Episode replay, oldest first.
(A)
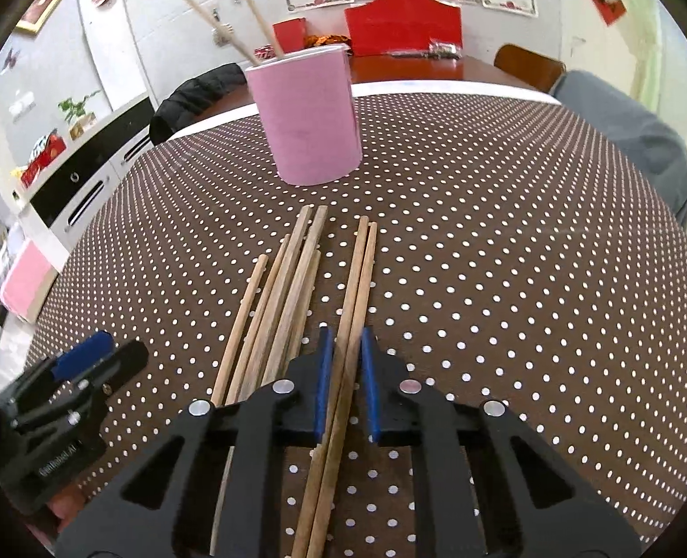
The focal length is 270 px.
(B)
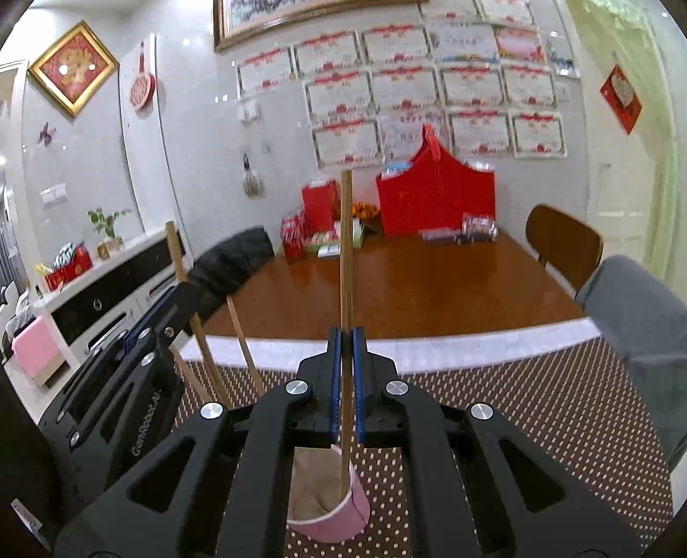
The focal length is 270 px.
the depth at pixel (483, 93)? About 720mm
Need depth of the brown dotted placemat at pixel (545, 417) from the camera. About 220mm
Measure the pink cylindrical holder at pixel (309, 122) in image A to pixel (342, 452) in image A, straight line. About 185mm
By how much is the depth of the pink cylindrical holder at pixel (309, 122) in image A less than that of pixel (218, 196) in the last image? 916mm
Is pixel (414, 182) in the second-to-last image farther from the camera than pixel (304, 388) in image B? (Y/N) Y
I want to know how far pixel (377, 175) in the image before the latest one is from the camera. About 195mm
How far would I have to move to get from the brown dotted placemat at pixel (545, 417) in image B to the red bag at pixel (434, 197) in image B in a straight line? About 694mm
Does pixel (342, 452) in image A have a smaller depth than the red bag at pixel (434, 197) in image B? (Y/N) Y
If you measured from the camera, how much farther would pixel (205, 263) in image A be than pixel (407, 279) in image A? About 32mm
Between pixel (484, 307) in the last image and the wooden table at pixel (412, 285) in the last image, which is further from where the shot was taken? The wooden table at pixel (412, 285) in the last image
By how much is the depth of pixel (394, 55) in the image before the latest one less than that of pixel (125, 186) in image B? 432mm
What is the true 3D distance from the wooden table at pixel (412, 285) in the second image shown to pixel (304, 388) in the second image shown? About 493mm
